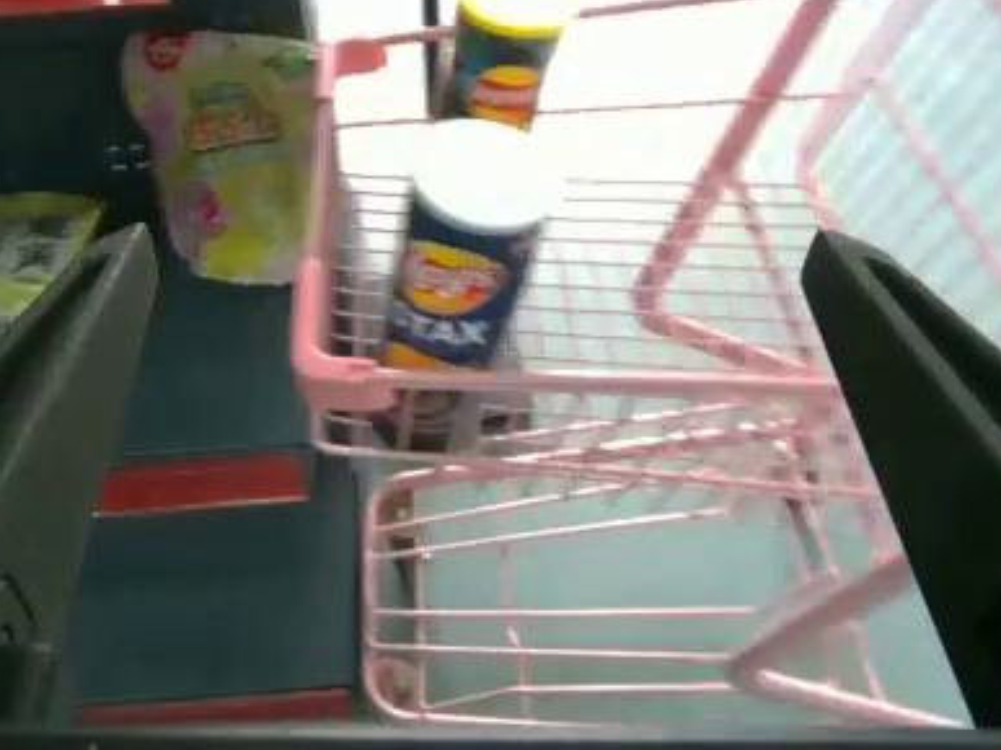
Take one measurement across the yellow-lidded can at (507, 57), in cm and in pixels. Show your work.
Actual span: about 5.5 cm
Edge pixels: (454, 47), (548, 66)
Span in the image = sqrt((548 - 454)^2 + (66 - 47)^2) = 96 px
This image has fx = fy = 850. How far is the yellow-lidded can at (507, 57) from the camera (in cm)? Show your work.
Depth = focal length * actual span / span in the image = 850 * 5.5 / 96 = 48.7 cm
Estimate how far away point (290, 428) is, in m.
0.641
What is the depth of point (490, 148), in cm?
39.1
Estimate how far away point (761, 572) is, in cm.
102.4
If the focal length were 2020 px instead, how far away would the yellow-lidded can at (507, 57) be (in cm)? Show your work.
Depth = focal length * actual span / span in the image = 2020 * 5.5 / 96 = 115.7 cm
